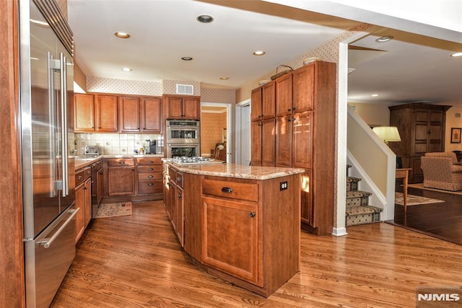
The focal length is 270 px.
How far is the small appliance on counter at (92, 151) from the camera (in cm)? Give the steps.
Edge pixels: (83, 150), (99, 150)
True size ≈ 32.3 cm
Apparent size = 99 − 83 = 16 px
Distance = focal length × true size ÷ apparent size = 270 × 32.3 ÷ 16 = 545.1 cm
